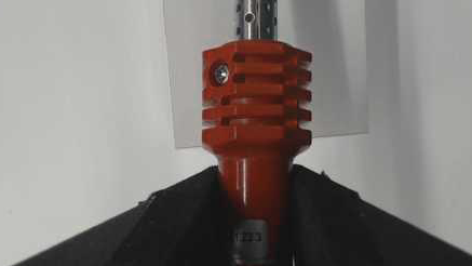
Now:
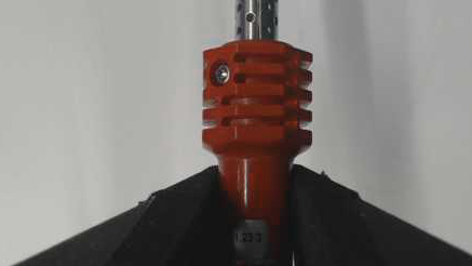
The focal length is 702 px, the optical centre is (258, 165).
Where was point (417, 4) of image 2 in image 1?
[437, 190]
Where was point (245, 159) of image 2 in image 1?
moved
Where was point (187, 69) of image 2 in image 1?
hidden
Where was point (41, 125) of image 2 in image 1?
out of view
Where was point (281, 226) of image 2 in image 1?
moved
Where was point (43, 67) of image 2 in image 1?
hidden
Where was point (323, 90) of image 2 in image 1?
out of view
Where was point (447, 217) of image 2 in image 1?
out of view
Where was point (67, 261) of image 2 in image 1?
on the gripper
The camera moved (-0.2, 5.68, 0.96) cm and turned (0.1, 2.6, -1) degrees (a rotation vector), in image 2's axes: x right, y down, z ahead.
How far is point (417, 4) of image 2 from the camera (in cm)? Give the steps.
Match in image 1: (437, 190)
Lens distortion: small
With the camera's turn undone = (437, 190) rotated by (-0.1, -2.6, 1) degrees = (403, 194)
Disparity in y = 194 - 4 = 190 px
Pixels from centre = 194 - 165 = 29 px
Depth = (focal length · move down - pixels from centre · move ahead) / disparity = (702 · 5.68 - 29 · 0.96) / 190 = (3987.36 - 27.84) / 190 = 3959.52 / 190 = 20.8 cm
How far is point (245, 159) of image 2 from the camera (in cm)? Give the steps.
Match in image 1: it moved, so can't triangulate
Depth by eye ≈ 14.6 cm
